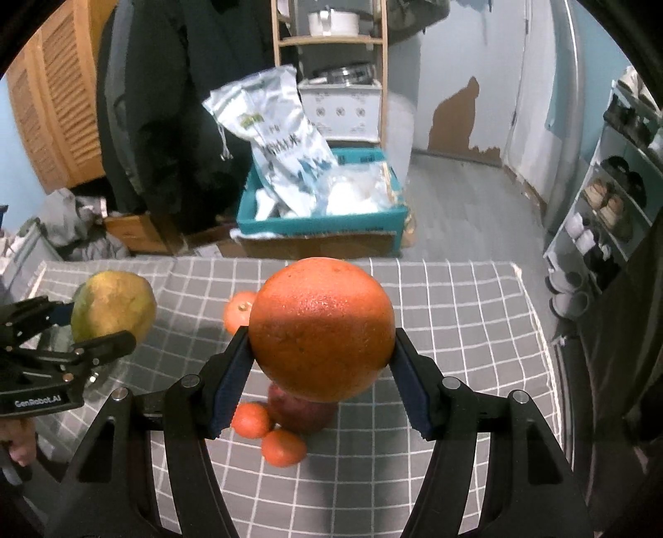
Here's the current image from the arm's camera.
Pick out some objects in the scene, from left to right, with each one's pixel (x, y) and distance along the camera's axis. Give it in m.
1. white plastic bag: [264, 109], 0.468 m
2. dark red fruit: [295, 414], 0.214 m
3. white storage box: [339, 112], 0.593 m
4. teal plastic crate: [393, 219], 0.494 m

